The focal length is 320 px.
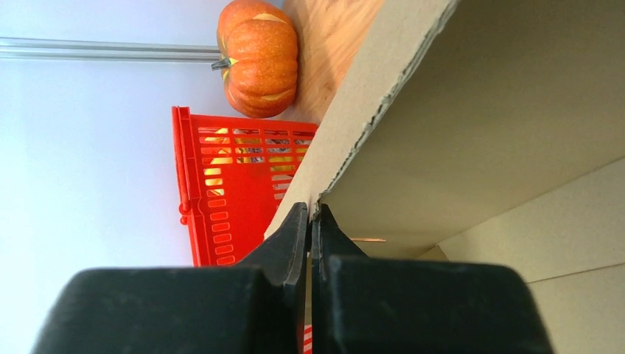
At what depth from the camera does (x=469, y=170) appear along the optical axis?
0.195 m

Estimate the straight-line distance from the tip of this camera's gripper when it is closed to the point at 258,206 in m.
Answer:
0.333

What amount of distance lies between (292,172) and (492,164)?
353mm

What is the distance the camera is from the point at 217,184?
0.450 meters

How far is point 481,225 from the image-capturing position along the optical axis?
290 mm

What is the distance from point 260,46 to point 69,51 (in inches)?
19.15

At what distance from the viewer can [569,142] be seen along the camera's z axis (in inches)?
7.03

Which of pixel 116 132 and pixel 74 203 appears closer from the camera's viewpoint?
pixel 74 203

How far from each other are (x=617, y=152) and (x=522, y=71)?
12.6 cm

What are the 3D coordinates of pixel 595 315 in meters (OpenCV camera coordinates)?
(0.199, 0.097, 0.218)

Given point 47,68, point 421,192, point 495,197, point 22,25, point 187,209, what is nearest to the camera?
point 421,192

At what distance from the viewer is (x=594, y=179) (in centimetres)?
21.2

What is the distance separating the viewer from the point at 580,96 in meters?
0.145

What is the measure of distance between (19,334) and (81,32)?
61.4 cm

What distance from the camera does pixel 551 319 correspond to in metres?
0.245

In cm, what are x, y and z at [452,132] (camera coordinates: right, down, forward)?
(7.2, -2.2, 15.9)

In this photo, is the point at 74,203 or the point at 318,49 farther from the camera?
the point at 74,203

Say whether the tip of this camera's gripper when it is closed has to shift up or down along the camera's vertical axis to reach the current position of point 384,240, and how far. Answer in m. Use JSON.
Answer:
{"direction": "down", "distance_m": 0.040}

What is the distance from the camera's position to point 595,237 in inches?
8.42

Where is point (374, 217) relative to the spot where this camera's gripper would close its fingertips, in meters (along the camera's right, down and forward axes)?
(0.055, 0.014, 0.086)

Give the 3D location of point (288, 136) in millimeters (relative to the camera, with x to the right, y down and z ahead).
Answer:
(-34, -64, 522)

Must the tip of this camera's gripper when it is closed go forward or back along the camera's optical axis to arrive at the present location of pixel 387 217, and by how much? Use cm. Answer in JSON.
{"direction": "forward", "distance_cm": 9.1}

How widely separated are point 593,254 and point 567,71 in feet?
0.515

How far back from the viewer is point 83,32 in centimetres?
67.7

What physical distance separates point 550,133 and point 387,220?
4.63 inches

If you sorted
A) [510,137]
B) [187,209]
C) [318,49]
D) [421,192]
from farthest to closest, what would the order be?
[318,49] → [187,209] → [421,192] → [510,137]

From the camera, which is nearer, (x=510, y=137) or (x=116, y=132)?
(x=510, y=137)
